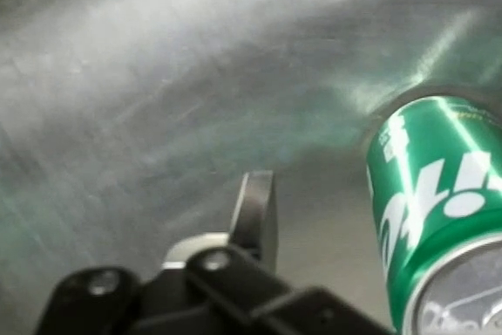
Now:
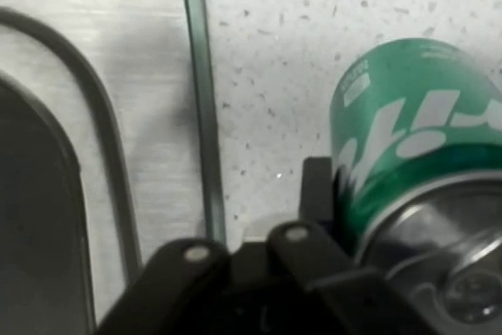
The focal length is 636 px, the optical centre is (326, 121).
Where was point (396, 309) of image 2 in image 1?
on the gripper
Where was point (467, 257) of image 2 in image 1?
moved
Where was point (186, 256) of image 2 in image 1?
on the gripper
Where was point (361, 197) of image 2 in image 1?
moved
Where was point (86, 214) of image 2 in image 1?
out of view
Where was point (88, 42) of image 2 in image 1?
out of view
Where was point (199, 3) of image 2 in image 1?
out of view
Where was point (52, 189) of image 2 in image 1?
out of view
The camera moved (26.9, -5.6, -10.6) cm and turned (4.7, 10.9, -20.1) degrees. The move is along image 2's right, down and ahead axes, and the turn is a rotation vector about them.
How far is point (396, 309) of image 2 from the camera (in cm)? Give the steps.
Same point in image 1: it moves with the camera, so can't triangulate
Estimated depth ≈ 9.1 cm
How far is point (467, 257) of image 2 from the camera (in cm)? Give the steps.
Same point in image 1: it moved, so can't triangulate
Estimated depth ≈ 13.5 cm
